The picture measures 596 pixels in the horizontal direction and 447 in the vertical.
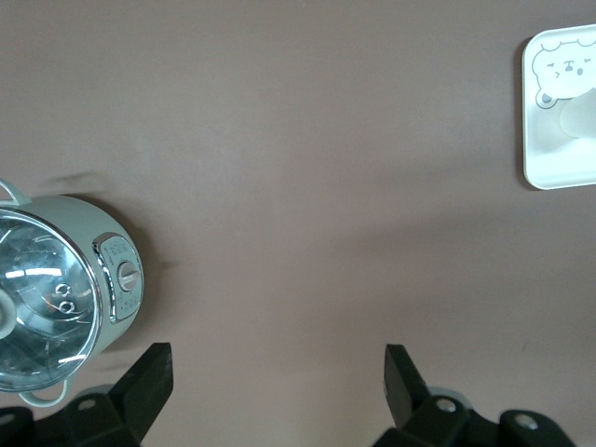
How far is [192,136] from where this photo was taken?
541 mm

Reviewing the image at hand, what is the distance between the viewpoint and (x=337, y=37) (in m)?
0.515

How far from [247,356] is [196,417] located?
147 millimetres

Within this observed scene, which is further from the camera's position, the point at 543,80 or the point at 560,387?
the point at 560,387

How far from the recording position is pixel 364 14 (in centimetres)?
50.9

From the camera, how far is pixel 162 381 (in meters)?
0.142

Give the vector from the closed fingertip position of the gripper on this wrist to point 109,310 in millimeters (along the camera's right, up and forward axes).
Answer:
(-238, -45, 300)

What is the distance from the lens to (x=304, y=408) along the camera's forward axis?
0.610 metres

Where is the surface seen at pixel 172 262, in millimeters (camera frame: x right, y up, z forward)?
(-204, -55, 574)

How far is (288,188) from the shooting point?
0.551 meters

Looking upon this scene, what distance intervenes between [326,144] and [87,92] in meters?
0.366

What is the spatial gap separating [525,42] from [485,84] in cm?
7.7

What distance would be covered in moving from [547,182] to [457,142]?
148 mm

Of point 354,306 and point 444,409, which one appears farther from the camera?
point 354,306

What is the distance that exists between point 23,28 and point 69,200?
0.852ft

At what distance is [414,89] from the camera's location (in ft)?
1.720

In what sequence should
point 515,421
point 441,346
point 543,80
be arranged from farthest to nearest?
point 441,346 → point 543,80 → point 515,421

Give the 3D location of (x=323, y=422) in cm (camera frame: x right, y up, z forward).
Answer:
(3.9, -33.3, 61.3)

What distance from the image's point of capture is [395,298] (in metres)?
0.575

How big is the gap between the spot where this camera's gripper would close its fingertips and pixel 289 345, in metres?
0.448

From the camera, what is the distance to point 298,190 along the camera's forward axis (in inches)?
21.69

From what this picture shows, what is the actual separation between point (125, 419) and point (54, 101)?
585 millimetres

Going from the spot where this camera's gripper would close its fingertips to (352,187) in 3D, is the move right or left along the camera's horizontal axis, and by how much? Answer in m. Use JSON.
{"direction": "right", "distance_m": 0.088}

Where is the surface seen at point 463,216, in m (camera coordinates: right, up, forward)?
(0.249, 0.017, 0.552)

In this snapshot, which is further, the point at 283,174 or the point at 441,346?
the point at 441,346

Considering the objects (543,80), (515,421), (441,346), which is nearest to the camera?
(515,421)

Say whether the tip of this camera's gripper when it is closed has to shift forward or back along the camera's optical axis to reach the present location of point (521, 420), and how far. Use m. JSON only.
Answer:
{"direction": "back", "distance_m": 0.069}
